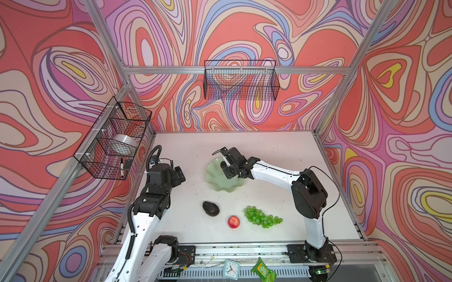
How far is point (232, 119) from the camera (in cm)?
120.8
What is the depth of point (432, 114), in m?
0.57
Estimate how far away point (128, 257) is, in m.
0.41
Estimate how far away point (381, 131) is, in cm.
74.7
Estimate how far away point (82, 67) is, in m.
0.67
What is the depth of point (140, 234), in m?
0.45
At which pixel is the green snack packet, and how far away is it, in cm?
(260, 266), 70.8 cm
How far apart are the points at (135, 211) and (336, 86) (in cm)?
118.2
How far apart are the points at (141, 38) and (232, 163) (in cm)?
73.1
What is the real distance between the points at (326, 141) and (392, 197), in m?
0.55
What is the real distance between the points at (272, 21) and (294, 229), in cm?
98.0
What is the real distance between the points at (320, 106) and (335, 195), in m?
0.57
